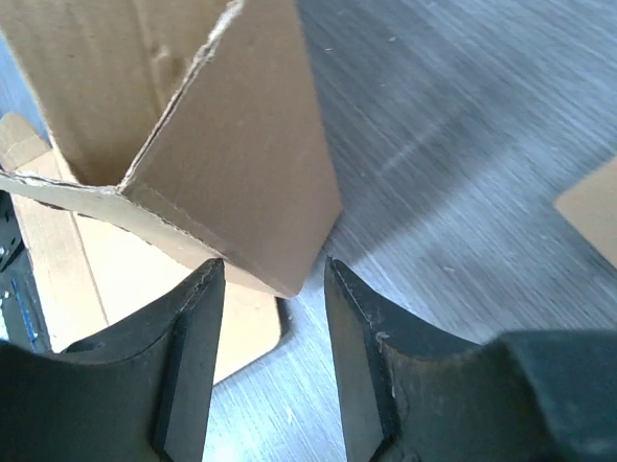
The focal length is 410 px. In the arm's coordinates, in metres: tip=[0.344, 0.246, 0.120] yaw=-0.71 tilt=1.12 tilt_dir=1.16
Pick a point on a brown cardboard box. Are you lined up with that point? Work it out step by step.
Brown cardboard box: at (164, 148)
Going straight down, the gripper lands at: (366, 271)
Offset right in the picture ≈ 0.008 m (measured parallel to the ground, though from here the point appears left of the landing spot)
Offset up in the picture ≈ 0.024 m
Picture right, in the arm's axes = (cos(yaw), sin(yaw)) = (cos(-0.71), sin(-0.71)) = (0.758, -0.652)
Picture up, in the arm's axes = (-sin(yaw), cos(yaw)) = (0.652, 0.758)
Move = offset right × picture right + offset up × picture up = 0.008 × (0.758, -0.652) + 0.024 × (0.652, 0.758) = (0.022, 0.013) m
Goal = tip + move = (0.344, 0.246) + (0.022, 0.013) = (0.366, 0.259) m
Distance to move = √(0.022² + 0.013²) = 0.026 m
Lined up (within 0.02 m)? 0.026 ≥ 0.02, so no
